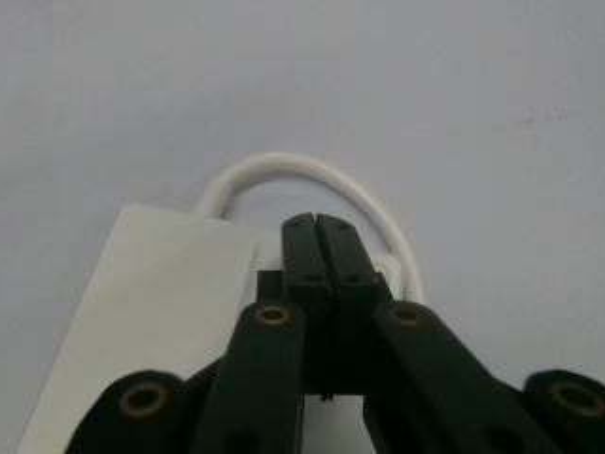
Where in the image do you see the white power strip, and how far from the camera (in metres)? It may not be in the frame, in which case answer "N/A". (155,303), 0.107 m
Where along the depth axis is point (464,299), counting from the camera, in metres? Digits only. 0.143
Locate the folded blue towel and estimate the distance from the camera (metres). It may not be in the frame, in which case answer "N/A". N/A
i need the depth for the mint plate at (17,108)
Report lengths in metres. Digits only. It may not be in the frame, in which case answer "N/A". N/A
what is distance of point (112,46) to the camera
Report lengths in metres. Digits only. 0.181
